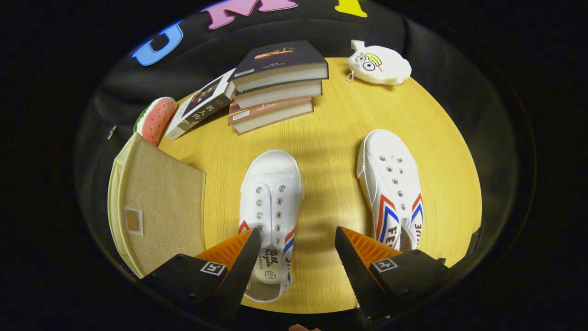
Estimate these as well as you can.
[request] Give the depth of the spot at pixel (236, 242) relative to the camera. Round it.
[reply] The spot at pixel (236, 242) sits about 11 centimetres away.
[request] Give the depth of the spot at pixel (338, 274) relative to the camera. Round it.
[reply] The spot at pixel (338, 274) sits about 17 centimetres away.
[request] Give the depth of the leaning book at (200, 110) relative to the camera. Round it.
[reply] The leaning book at (200, 110) sits about 28 centimetres away.
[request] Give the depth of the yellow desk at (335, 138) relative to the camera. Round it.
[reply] The yellow desk at (335, 138) sits about 26 centimetres away.
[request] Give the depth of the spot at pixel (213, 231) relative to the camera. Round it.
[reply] The spot at pixel (213, 231) sits about 23 centimetres away.
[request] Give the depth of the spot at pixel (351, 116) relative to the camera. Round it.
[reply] The spot at pixel (351, 116) sits about 27 centimetres away.
